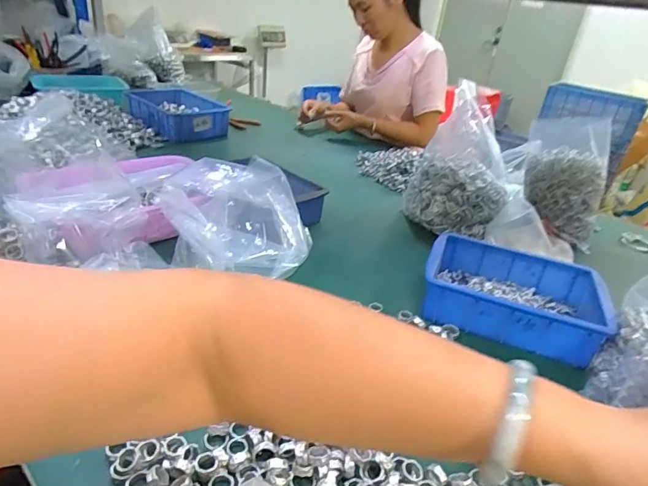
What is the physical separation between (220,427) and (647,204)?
2.584 meters

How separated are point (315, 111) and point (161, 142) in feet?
1.638

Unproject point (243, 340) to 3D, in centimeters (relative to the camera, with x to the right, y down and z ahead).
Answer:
(-4.0, 4.8, 21.7)

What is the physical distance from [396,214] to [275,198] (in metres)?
0.380

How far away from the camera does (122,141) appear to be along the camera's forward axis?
3.619 feet

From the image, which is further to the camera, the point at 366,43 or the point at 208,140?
the point at 366,43

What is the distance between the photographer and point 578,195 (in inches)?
34.67

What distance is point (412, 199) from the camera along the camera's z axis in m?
0.905

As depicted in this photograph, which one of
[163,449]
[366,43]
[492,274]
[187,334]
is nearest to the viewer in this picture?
[187,334]

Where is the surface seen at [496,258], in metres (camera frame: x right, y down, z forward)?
(0.285, 0.026, 0.726)

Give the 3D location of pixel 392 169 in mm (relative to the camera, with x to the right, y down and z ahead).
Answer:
(174, -187, 1114)

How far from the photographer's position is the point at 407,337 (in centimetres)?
23.9

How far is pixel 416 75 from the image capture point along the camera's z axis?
131.9 cm

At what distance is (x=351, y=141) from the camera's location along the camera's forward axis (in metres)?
1.398

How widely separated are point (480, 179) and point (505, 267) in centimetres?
17.7

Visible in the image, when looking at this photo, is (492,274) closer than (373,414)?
No

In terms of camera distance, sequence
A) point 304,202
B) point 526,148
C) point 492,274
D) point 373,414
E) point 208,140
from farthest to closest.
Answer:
1. point 208,140
2. point 526,148
3. point 304,202
4. point 492,274
5. point 373,414

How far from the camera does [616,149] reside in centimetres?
238.0

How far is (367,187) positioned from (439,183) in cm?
28.8

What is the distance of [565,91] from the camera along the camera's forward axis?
2.407 meters

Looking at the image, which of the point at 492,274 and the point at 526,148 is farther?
the point at 526,148

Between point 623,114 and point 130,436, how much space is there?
109.33 inches

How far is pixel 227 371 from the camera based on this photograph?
0.219 m
